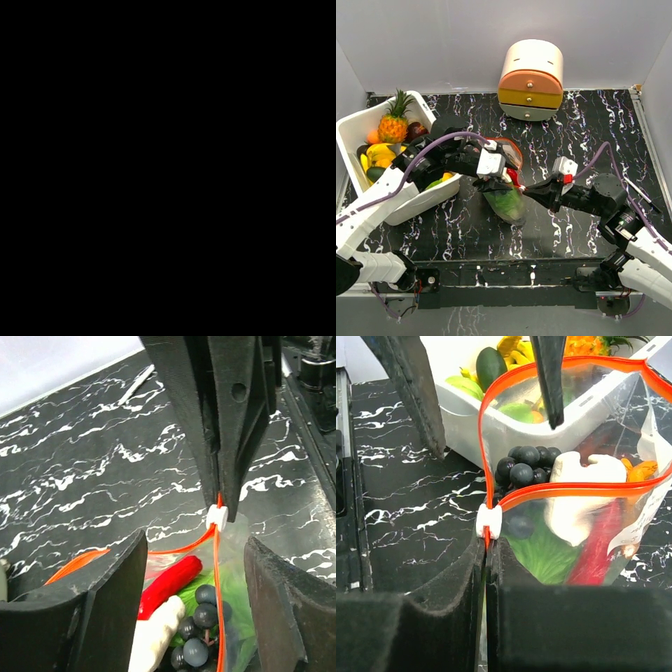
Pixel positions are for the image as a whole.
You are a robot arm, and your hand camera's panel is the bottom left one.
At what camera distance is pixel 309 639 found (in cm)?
6.4

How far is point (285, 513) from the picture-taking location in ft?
1.33

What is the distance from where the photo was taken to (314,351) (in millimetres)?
356

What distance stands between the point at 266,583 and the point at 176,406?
0.11m

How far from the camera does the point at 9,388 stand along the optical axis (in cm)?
71.2

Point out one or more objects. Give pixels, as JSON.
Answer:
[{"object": "red chilli", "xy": [169, 585]}]

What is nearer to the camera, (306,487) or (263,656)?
(263,656)

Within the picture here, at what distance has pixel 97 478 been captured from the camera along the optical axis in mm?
558

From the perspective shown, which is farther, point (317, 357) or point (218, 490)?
point (317, 357)

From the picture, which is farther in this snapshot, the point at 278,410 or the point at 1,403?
the point at 1,403

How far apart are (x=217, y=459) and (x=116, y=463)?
15.65 inches

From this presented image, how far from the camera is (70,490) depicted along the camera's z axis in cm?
57.2

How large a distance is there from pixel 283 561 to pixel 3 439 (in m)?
0.73

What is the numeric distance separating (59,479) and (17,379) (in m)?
0.28

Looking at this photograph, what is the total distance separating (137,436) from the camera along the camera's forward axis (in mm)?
555

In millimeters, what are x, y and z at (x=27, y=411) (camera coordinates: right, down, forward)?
(-310, -204, 701)

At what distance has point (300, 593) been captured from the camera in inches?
2.99

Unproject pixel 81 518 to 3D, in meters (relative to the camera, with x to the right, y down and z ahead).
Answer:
(-0.149, 0.025, 0.541)
